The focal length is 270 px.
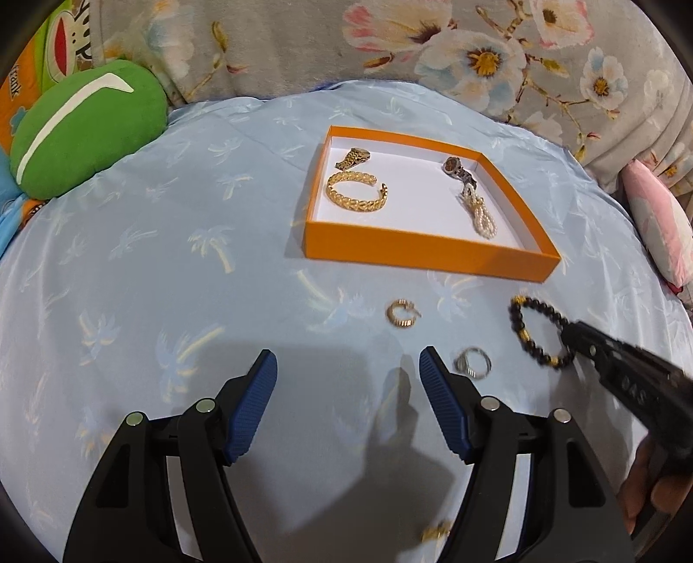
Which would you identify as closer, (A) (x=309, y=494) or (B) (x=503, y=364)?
(A) (x=309, y=494)

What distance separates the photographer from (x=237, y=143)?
282 millimetres

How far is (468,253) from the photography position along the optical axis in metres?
0.170

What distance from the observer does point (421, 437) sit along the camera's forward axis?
0.361ft

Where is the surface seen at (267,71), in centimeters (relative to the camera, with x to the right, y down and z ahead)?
(-14.3, -38.1, 35.8)

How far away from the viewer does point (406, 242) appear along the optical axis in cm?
16.6

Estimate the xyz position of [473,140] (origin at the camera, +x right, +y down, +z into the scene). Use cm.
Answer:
(20.1, -22.3, 34.7)

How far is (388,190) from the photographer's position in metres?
0.252

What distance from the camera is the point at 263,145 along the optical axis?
0.929ft

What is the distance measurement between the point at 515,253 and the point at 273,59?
48.3 cm

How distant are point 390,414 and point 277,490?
0.215ft

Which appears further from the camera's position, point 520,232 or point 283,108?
point 283,108

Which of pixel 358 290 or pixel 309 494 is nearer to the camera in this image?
pixel 309 494

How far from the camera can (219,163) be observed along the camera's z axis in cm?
25.9

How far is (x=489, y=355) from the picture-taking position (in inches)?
5.62

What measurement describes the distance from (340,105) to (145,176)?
31.2 centimetres

